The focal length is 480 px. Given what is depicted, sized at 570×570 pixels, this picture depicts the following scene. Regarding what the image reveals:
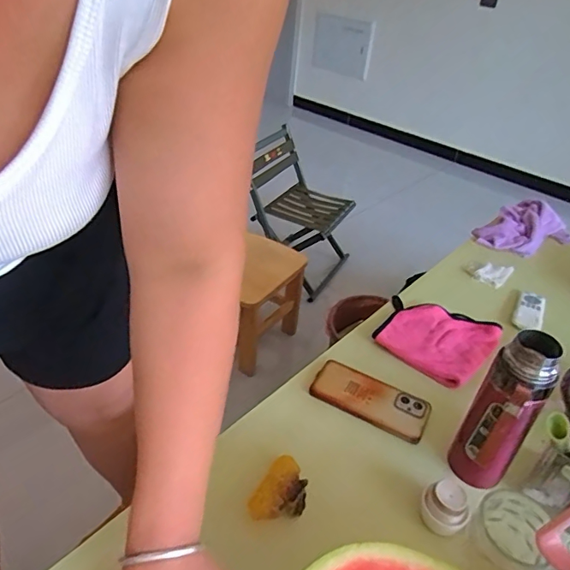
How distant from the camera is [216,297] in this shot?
360 millimetres

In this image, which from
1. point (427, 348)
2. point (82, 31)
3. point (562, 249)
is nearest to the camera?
point (82, 31)

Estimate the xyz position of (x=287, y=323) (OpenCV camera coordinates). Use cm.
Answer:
(0.7, 12.0, 146.9)

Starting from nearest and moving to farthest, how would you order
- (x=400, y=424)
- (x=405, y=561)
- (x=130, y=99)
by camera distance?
(x=130, y=99)
(x=405, y=561)
(x=400, y=424)

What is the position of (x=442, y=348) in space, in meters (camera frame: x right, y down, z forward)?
(0.258, 0.104, 0.779)

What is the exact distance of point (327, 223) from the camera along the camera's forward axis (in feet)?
5.462

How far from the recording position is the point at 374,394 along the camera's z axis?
0.683m

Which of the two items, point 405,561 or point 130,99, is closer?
point 130,99

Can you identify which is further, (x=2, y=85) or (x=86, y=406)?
(x=86, y=406)

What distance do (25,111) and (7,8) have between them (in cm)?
5.7

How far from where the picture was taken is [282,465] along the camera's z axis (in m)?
0.570

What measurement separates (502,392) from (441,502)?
0.141m

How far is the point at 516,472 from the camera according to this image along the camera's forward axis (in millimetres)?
680

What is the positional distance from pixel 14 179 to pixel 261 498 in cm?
42.4

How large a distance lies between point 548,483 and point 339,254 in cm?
127.3

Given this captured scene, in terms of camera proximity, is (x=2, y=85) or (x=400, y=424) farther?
(x=400, y=424)

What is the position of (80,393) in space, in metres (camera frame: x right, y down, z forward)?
(-0.288, 0.152, 0.674)

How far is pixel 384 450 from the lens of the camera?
24.72 inches

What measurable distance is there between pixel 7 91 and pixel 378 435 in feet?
1.884

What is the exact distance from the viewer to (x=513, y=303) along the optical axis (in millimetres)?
927

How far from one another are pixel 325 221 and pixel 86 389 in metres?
1.150

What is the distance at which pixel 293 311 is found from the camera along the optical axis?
1.411m

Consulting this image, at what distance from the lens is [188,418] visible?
36.3 centimetres
